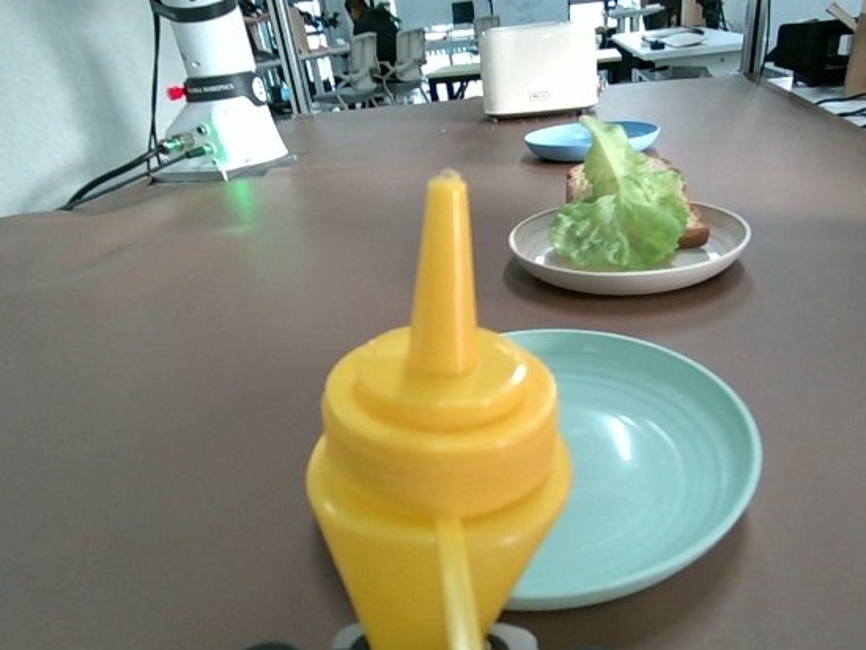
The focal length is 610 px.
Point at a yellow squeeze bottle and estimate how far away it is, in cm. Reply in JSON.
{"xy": [438, 472], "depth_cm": 8.3}
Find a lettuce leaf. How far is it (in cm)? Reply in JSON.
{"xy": [627, 227], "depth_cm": 50.3}
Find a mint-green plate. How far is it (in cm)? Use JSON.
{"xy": [662, 436], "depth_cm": 30.3}
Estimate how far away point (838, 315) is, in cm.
40.8
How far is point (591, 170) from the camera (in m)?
0.555
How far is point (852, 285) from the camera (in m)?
0.447
